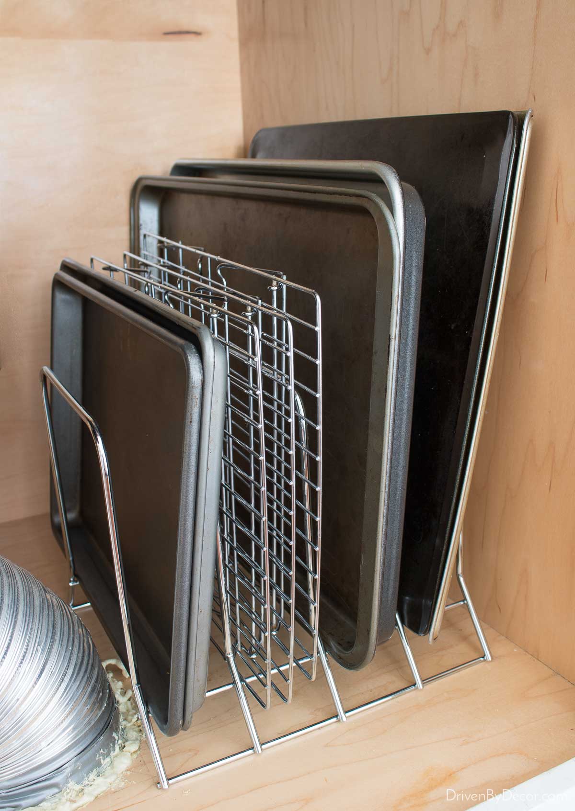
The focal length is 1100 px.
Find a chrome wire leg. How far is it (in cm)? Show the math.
Location: (114, 544)
Endpoints: (50, 369), (163, 787)
Size in pixels = √((163 − 50)² + (787 − 369)²) = 433 px
Physical size ≈ 24.9 cm
Depth = focal length × physical size ÷ size in pixels = 1100 × 24.9 ÷ 433 = 63.3 cm
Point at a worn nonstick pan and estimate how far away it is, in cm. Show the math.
Location: (448, 302)
Endpoints: (424, 119), (428, 630)
Size in pixels = √((428 − 424)² + (630 − 119)²) = 511 px
Physical size ≈ 30.8 cm
Depth = focal length × physical size ÷ size in pixels = 1100 × 30.8 ÷ 511 = 66.3 cm
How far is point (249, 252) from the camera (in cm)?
75.1
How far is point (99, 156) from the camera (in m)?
0.917
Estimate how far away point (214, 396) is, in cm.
56.5
